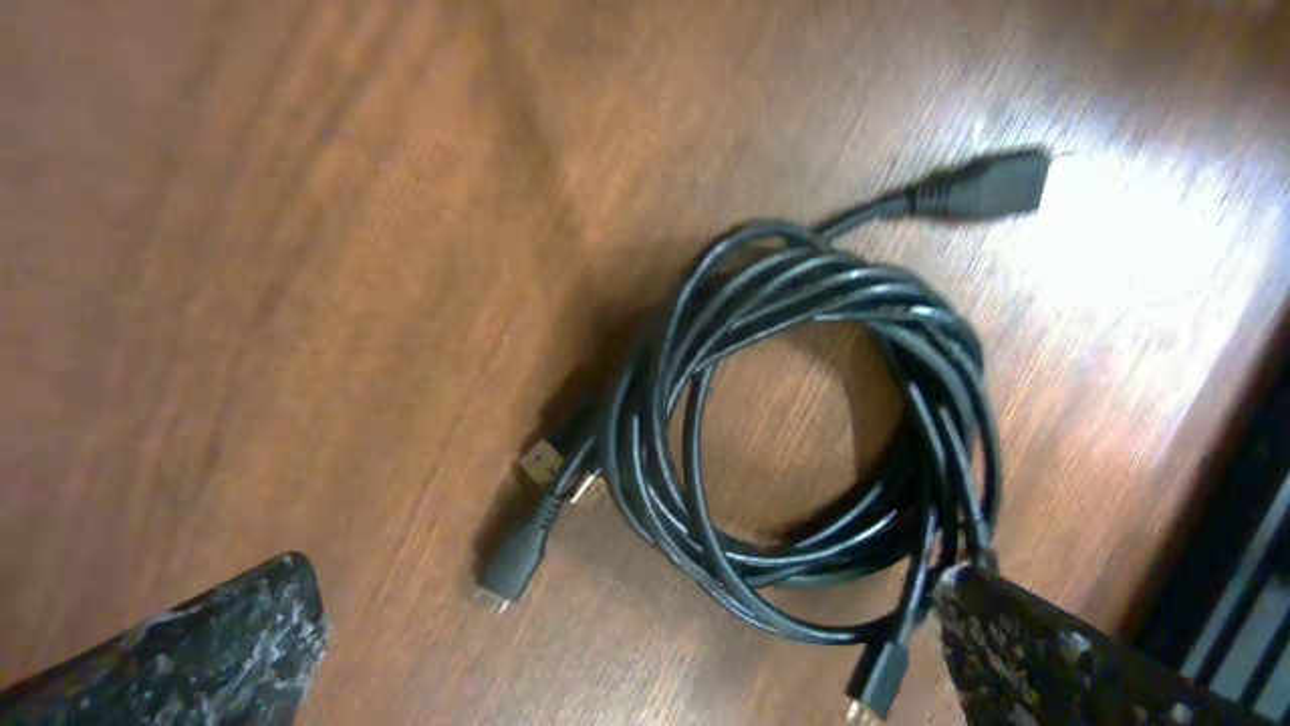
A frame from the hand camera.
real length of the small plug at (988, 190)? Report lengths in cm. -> about 4.5cm
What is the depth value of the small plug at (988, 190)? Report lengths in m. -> about 0.212m
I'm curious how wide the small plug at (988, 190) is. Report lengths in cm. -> about 1.9cm
